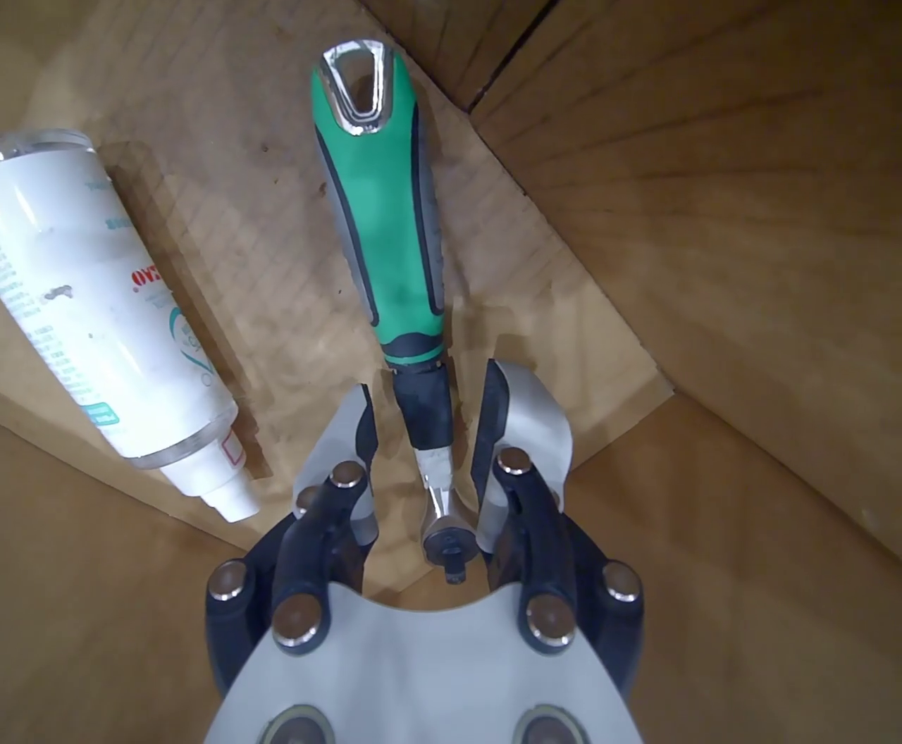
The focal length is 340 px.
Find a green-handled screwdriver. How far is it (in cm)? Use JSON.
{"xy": [374, 151], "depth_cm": 8.2}
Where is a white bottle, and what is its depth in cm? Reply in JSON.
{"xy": [82, 287], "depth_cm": 8.1}
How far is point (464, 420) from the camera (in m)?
0.16
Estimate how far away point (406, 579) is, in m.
0.21
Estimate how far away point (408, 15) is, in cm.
7.6
